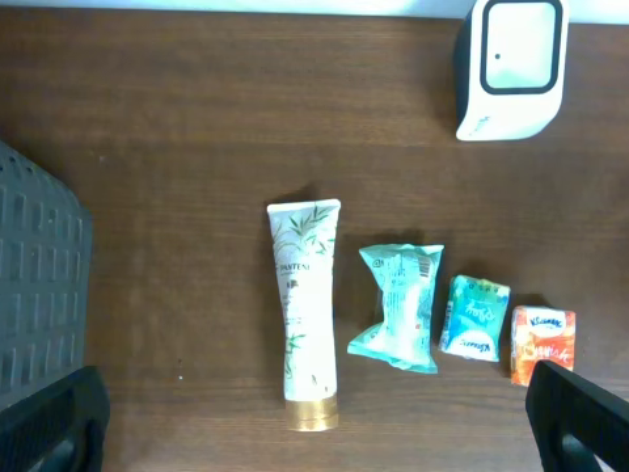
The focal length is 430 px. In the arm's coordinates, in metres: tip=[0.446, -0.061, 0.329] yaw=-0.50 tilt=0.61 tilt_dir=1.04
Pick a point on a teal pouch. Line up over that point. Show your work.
Teal pouch: at (393, 341)
Where the gripper would land: (312, 322)
Error right in the image ~ 0.074 m
Error up in the image ~ -0.016 m
Image right, in the arm's axes = (cos(yaw), sin(yaw)) = (cos(-0.50), sin(-0.50)) = (0.878, -0.479)
Image up, in the arm's axes = (-sin(yaw), cos(yaw)) = (0.479, 0.878)
Move = error right * image right + error up * image up = 0.074 * (0.878, -0.479) + (-0.016) * (0.479, 0.878) = (0.057, -0.049) m
New position = tip + move = (0.446, -0.061) + (0.057, -0.049) = (0.503, -0.110) m
Distance to move = sqrt(0.057**2 + (-0.049)**2) = 0.075 m
Lined up already (within 0.02 m)? 0.075 >= 0.02, so no
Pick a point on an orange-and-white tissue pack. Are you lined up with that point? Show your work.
Orange-and-white tissue pack: at (543, 325)
Where the gripper would land: (312, 322)
Error right in the image ~ 0.223 m
Error up in the image ~ -0.002 m
Image right, in the arm's axes = (cos(yaw), sin(yaw)) = (cos(-0.50), sin(-0.50)) = (0.878, -0.479)
Image up, in the arm's axes = (-sin(yaw), cos(yaw)) = (0.479, 0.878)
Move = error right * image right + error up * image up = 0.223 * (0.878, -0.479) + (-0.002) * (0.479, 0.878) = (0.195, -0.109) m
New position = tip + move = (0.446, -0.061) + (0.195, -0.109) = (0.641, -0.170) m
Distance to move = sqrt(0.195**2 + (-0.109)**2) = 0.223 m
Lined up (within 0.02 m)? 0.223 >= 0.02, so no
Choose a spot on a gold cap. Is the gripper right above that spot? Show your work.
Gold cap: at (309, 414)
Where the gripper would land: (312, 322)
Error right in the image ~ -0.001 m
Error up in the image ~ -0.081 m
Image right, in the arm's axes = (cos(yaw), sin(yaw)) = (cos(-0.50), sin(-0.50)) = (0.878, -0.479)
Image up, in the arm's axes = (-sin(yaw), cos(yaw)) = (0.479, 0.878)
Move = error right * image right + error up * image up = -0.001 * (0.878, -0.479) + (-0.081) * (0.479, 0.878) = (-0.040, -0.071) m
New position = tip + move = (0.446, -0.061) + (-0.040, -0.071) = (0.406, -0.132) m
Distance to move = sqrt((-0.040)**2 + (-0.071)**2) = 0.081 m
Lined up (within 0.02 m)? 0.081 >= 0.02, so no
